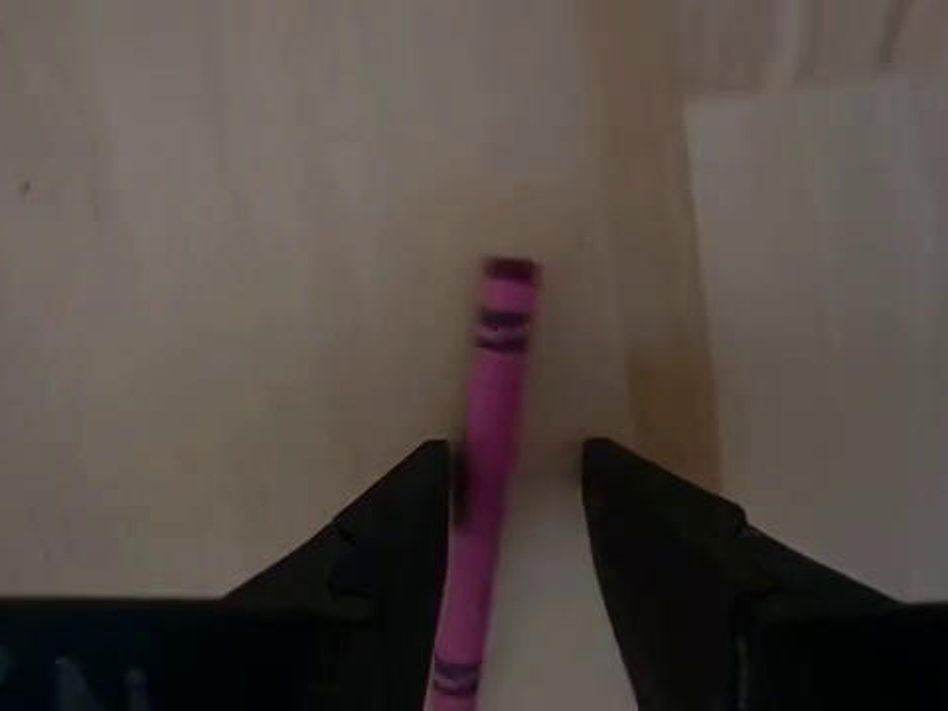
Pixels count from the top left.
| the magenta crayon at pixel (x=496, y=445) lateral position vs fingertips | left 0.6 cm |
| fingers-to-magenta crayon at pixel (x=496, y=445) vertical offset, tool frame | up 0.6 cm |
